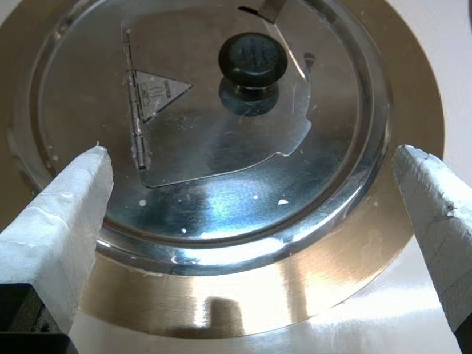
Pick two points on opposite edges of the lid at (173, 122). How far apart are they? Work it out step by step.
True size ≈ 23.5 cm
Endpoints: (12, 122), (387, 122)
Size in pixels = 387 - 12 = 375 px
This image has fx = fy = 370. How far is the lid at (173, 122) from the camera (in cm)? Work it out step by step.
Distance = focal length × true size / size in pixels = 370 × 23.5 / 375 = 23.2 cm
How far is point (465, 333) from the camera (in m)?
0.084
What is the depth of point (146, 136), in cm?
22.8
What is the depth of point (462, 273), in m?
0.086
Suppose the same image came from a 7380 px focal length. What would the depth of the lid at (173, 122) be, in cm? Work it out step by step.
Distance = focal length × true size / size in pixels = 7380 × 23.5 / 375 = 462.5 cm
